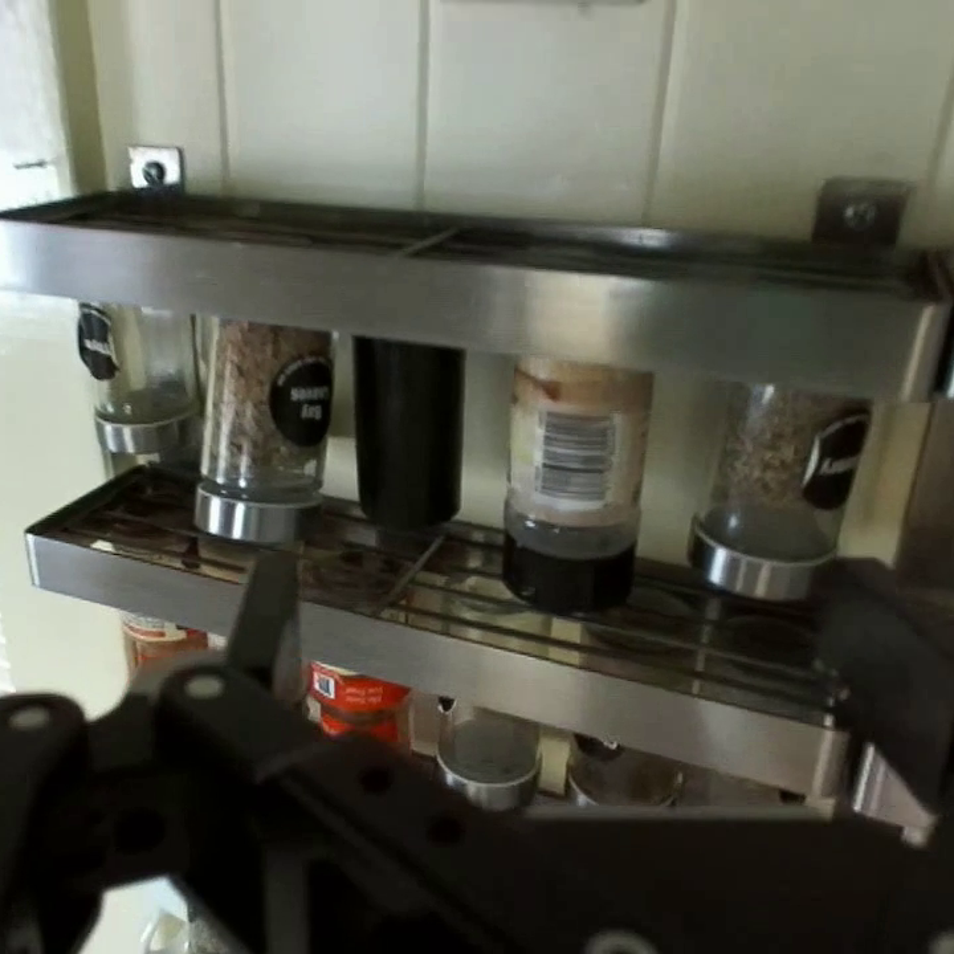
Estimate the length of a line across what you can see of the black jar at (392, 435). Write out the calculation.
Physical size ≈ 3.8 cm
Edge pixels: (355, 435), (463, 435)
Size in the image = 463 - 355 = 108 px
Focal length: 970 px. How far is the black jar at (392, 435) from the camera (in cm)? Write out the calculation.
Depth = focal length × physical size / size in the image = 970 × 3.8 / 108 = 34.1 cm
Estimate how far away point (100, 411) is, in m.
0.408
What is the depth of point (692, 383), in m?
0.343
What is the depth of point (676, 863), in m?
0.089
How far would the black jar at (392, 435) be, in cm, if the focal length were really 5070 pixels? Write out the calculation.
Depth = focal length × physical size / size in the image = 5070 × 3.8 / 108 = 178.4 cm
